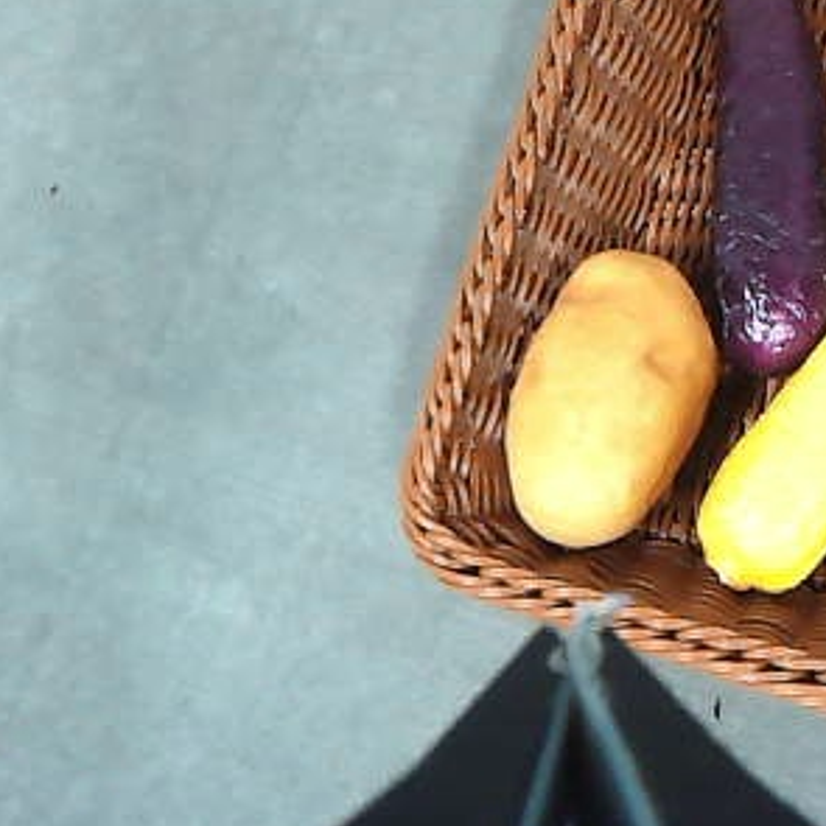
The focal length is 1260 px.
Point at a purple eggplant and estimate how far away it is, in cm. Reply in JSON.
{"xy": [777, 208], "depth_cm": 38.5}
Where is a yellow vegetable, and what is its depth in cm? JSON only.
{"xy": [807, 466], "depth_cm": 36.1}
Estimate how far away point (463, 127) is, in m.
0.475
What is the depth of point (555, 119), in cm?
40.1
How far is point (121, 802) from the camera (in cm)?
44.5
